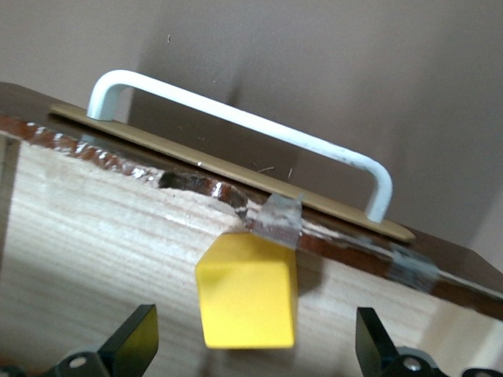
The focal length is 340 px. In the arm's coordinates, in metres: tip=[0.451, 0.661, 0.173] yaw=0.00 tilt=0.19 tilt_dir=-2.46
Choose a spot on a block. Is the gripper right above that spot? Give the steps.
Block: at (247, 290)
Going straight down, the gripper lands at: (262, 306)
Error right in the image: about -0.007 m
Error up in the image: about 0.008 m
Image right, in the arm's axes = (cos(yaw), sin(yaw)) = (cos(0.00), sin(0.00)) = (1.000, 0.000)
Image up, in the arm's axes = (-sin(yaw), cos(yaw)) = (0.000, 1.000)
Move = error right * image right + error up * image up = -0.007 * (1.000, 0.000) + 0.008 * (0.000, 1.000) = (-0.007, 0.008) m
Target = tip + move = (0.451, 0.661) + (-0.007, 0.008) = (0.444, 0.669) m
Distance to move = sqrt((-0.007)^2 + 0.008^2) = 0.011 m
Lined up (within 0.02 m)? 0.011 < 0.02, so yes
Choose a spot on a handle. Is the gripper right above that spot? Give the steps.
Handle: at (256, 124)
Going straight down, the gripper lands at: (262, 306)
Error right in the image: about -0.006 m
Error up in the image: about 0.089 m
Image right, in the arm's axes = (cos(yaw), sin(yaw)) = (cos(0.00), sin(0.00)) = (1.000, 0.000)
Image up, in the arm's axes = (-sin(yaw), cos(yaw)) = (0.000, 1.000)
Move = error right * image right + error up * image up = -0.006 * (1.000, 0.000) + 0.089 * (0.000, 1.000) = (-0.006, 0.089) m
Target = tip + move = (0.451, 0.661) + (-0.006, 0.089) = (0.445, 0.750) m
Distance to move = sqrt((-0.006)^2 + 0.089^2) = 0.089 m
Lined up (within 0.02 m)? 0.089 >= 0.02, so no
